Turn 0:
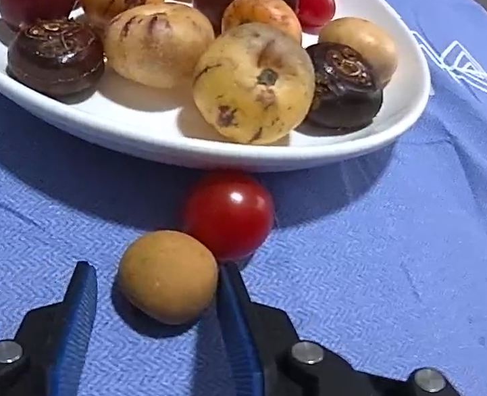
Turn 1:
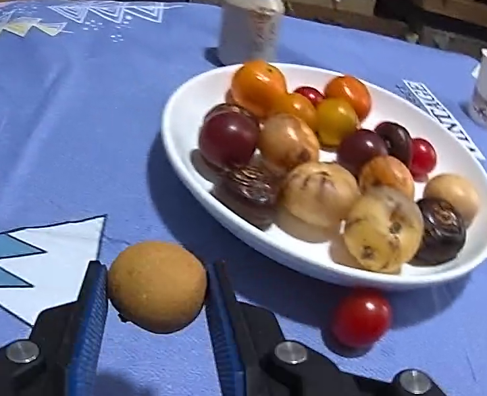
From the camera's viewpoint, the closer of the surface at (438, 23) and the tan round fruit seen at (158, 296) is the tan round fruit seen at (158, 296).
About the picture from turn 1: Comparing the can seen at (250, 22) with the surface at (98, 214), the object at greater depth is the can seen at (250, 22).
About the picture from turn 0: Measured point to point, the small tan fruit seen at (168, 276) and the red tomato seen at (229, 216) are 28 mm apart.
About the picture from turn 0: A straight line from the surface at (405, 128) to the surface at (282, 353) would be 109 mm long.
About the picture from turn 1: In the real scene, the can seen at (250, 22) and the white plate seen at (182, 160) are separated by 230 mm, point to point.
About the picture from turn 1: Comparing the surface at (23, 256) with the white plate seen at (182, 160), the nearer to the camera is the surface at (23, 256).
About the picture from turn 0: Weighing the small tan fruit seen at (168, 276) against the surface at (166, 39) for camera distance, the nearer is the small tan fruit seen at (168, 276).
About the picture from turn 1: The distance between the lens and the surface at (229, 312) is 98 mm.
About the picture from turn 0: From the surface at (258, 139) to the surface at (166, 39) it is 51 mm.
